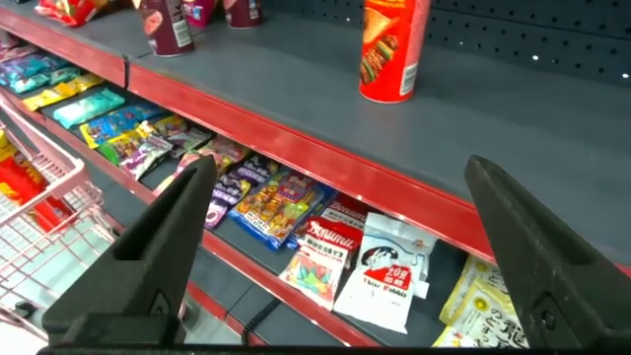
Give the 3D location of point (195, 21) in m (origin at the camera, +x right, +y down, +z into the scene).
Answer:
(-0.223, -0.290, 0.599)

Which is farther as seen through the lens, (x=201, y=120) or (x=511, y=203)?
(x=201, y=120)

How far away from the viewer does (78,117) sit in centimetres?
108.6

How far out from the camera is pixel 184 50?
0.501 meters

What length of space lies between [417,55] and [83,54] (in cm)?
56.8

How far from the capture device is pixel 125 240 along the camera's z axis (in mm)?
83

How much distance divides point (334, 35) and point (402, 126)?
11.55 inches

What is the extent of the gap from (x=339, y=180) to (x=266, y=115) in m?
0.116

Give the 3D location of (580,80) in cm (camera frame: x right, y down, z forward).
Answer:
(35.1, -13.0, 43.1)

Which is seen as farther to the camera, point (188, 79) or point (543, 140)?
point (188, 79)

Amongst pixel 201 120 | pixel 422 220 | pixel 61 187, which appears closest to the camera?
pixel 422 220

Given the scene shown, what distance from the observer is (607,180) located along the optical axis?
29.2 centimetres

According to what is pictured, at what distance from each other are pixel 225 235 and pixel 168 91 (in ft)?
1.324

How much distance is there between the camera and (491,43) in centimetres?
46.6

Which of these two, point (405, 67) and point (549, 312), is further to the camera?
point (405, 67)

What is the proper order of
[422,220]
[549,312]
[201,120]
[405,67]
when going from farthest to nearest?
[201,120], [405,67], [422,220], [549,312]

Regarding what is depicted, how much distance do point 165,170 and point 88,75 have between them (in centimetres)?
72.8

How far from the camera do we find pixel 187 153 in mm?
921

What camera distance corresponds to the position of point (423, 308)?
63.7cm

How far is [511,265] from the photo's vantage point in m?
0.100

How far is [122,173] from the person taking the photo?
92.5cm

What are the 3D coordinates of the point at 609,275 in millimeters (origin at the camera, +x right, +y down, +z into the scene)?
(68, 23, 75)

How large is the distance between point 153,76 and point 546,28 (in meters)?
0.538
